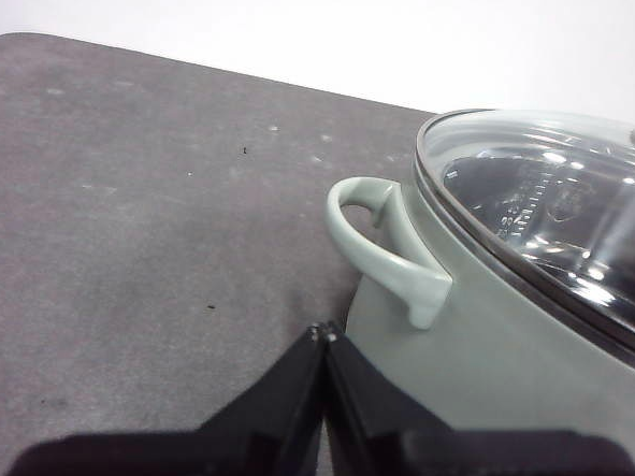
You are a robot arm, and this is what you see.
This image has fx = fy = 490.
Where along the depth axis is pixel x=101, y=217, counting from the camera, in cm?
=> 36.0 cm
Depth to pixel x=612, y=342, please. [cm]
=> 14.1 cm
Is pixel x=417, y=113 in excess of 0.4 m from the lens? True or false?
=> true
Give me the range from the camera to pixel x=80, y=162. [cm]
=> 41.6 cm
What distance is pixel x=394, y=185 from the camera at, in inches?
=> 8.6 in
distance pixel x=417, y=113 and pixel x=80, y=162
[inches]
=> 20.1 in
